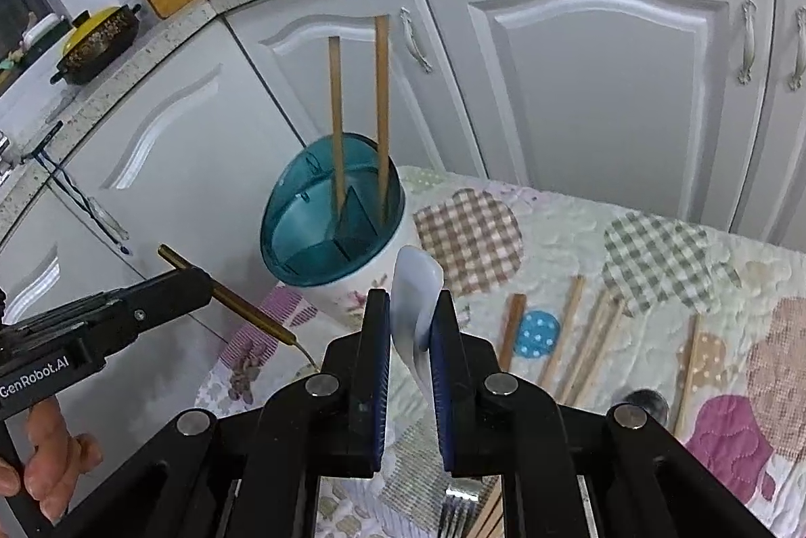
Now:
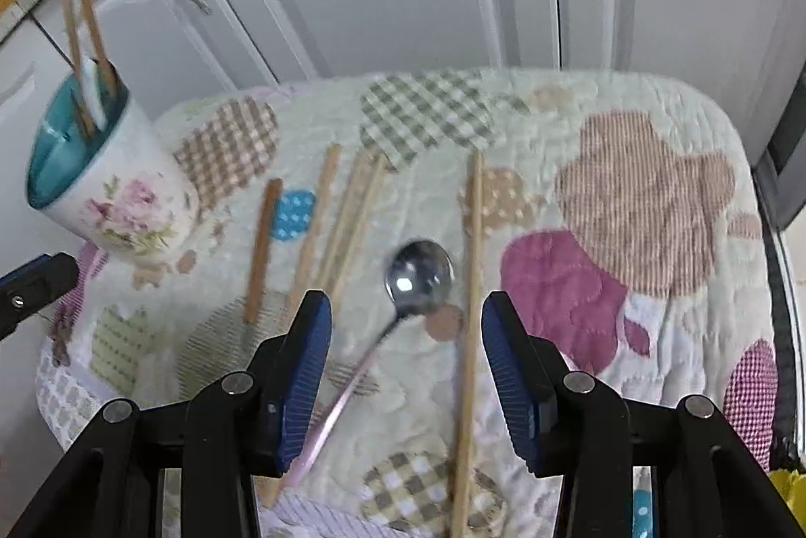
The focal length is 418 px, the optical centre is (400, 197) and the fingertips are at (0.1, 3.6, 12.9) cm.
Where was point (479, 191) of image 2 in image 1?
[694, 353]
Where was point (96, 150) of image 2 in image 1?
[369, 246]
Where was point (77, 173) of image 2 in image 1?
[333, 254]
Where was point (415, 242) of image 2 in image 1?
[644, 389]
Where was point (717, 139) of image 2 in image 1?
out of view
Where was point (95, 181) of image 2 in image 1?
[366, 278]
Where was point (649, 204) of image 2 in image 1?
[804, 385]
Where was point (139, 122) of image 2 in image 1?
[409, 222]
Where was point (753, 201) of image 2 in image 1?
out of view
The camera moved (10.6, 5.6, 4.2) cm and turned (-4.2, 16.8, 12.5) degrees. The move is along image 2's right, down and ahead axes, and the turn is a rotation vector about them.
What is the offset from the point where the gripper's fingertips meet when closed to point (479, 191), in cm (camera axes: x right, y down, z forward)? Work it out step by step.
In image 1: (694, 353)
Lens distortion: too large to triangulate
Estimated depth ≈ 25.0 cm
Right of the camera = (x − centre x) × depth ÷ focal length = (479 − 400) × 25.0 ÷ 418 = 4.7 cm
Down from the camera = (y − centre y) × depth ÷ focal length = (191 − 197) × 25.0 ÷ 418 = -0.4 cm
From the fingertips = (right, down, depth) − fingertips = (4.7, -0.4, 25.0) − (0.1, 3.6, 12.9) = (4.6, -4.0, 12.1) cm
Is that point where the fingertips would close? no
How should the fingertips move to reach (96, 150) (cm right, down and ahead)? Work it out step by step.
In image 1: (369, 246)
Lens distortion: too large to triangulate
Estimated depth ≈ 21.3 cm
Right of the camera ≈ -19.3 cm
Down from the camera ≈ -3.0 cm
From the fingertips = (right, down, depth) − fingertips = (-19.3, -3.0, 21.3) − (0.1, 3.6, 12.9) = (-19.4, -6.6, 8.4) cm
Is that point where the fingertips would close? no
